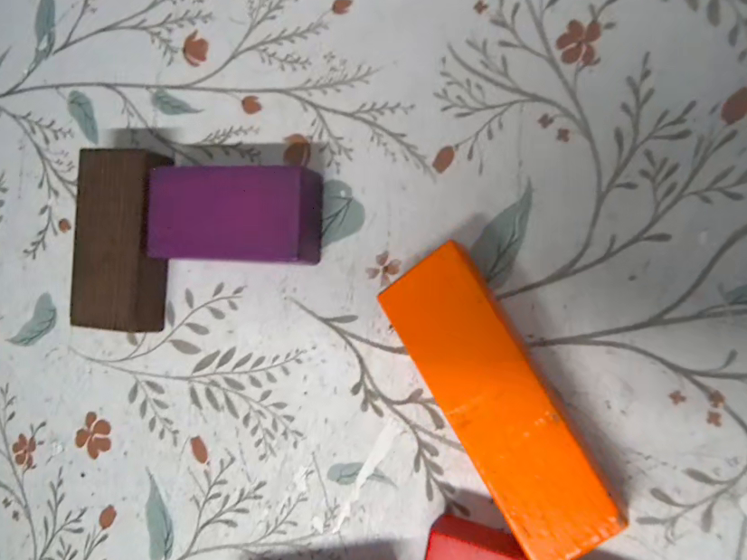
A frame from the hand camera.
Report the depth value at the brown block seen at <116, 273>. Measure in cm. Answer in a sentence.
The depth of the brown block seen at <116, 273> is 21.3 cm.
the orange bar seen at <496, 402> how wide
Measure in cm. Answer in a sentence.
The width of the orange bar seen at <496, 402> is 2.8 cm.
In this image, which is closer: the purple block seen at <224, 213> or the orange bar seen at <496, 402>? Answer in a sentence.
When the purple block seen at <224, 213> and the orange bar seen at <496, 402> are compared by distance to the camera, the closer is the orange bar.
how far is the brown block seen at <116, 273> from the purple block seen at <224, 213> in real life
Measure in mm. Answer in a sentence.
A straight line from the purple block seen at <224, 213> to the brown block seen at <116, 273> would be 48 mm long.
